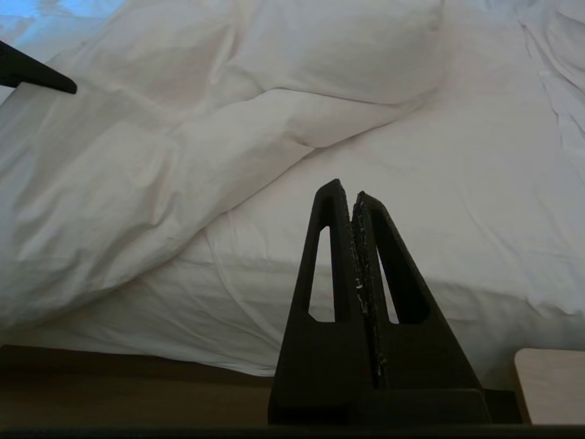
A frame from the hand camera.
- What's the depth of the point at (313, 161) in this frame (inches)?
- 21.1 in
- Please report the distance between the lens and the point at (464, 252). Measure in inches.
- 17.0 in
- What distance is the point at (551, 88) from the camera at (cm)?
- 64.9 cm
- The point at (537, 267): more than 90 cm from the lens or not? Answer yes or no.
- no
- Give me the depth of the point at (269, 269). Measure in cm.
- 45.6 cm
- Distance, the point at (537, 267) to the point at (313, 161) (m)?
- 0.304 m
